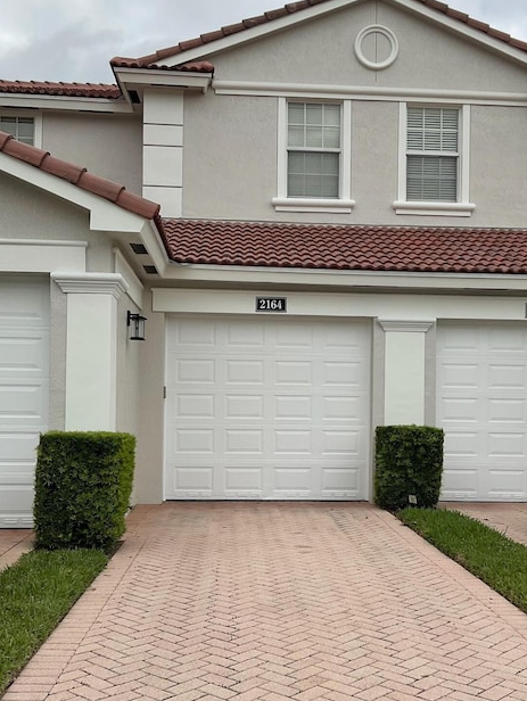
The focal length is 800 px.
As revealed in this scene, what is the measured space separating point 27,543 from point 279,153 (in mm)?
7578

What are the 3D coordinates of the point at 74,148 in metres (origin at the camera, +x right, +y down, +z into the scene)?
(-3.22, -3.44, 14.08)

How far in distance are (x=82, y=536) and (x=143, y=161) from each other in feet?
23.4

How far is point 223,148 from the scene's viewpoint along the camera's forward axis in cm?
1311

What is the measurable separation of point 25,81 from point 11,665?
40.6 feet

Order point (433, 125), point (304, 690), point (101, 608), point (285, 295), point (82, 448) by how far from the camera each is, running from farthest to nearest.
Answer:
point (433, 125)
point (285, 295)
point (82, 448)
point (101, 608)
point (304, 690)

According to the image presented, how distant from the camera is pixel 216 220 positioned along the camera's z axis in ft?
42.6

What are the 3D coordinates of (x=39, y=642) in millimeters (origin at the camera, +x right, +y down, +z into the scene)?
(-1414, 1842, 5012)

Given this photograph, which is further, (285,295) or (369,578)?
(285,295)

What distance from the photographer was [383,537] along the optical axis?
8.80 meters

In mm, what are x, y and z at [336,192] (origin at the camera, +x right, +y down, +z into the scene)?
(1201, -2579, 13292)

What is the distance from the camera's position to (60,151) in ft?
46.0

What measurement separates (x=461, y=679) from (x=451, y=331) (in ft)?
25.2

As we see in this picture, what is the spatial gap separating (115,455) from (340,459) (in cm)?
441

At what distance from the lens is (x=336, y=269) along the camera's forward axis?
36.2ft

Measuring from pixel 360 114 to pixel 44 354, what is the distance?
704cm

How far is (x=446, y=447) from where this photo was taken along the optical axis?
455 inches

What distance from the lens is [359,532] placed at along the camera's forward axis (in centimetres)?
914

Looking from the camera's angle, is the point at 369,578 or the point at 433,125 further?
the point at 433,125

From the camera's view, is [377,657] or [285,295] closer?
[377,657]

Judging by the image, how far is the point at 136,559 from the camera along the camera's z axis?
301 inches

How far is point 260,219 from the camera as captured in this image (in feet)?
42.9

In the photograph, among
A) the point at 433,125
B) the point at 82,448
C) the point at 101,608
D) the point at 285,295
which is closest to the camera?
the point at 101,608
